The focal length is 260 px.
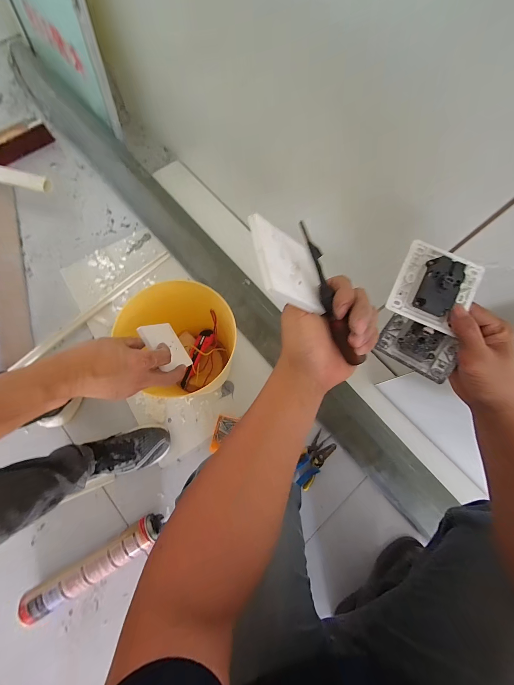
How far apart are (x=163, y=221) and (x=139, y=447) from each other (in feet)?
2.038

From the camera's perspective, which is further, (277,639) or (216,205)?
(216,205)

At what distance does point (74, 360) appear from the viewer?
0.929 feet

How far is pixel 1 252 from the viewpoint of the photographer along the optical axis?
794mm

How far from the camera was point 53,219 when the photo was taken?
0.836 m

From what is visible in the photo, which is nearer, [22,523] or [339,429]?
[22,523]

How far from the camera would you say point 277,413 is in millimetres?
263

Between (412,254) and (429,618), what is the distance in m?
0.481

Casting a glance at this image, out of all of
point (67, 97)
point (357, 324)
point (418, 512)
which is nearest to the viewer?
point (357, 324)

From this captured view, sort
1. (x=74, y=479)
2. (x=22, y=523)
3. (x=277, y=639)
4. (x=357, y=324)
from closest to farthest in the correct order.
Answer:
(x=357, y=324)
(x=277, y=639)
(x=22, y=523)
(x=74, y=479)

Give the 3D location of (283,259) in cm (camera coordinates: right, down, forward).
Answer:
(2.6, -8.0, 25.2)

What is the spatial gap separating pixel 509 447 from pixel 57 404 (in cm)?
49.0

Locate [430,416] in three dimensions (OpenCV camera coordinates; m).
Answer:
(0.426, 0.183, 0.637)

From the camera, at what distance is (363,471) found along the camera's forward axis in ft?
2.138

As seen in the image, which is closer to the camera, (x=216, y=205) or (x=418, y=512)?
(x=418, y=512)

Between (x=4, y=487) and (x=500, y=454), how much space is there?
68.5 centimetres

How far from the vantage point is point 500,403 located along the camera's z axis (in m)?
0.278

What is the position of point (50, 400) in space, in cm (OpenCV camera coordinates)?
(-21.3, 6.0, 26.7)

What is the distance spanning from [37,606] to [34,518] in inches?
10.58

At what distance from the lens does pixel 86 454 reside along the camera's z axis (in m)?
0.568

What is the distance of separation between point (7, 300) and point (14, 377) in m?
0.753

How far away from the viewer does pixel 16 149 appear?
2.746 ft

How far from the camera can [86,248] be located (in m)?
0.809
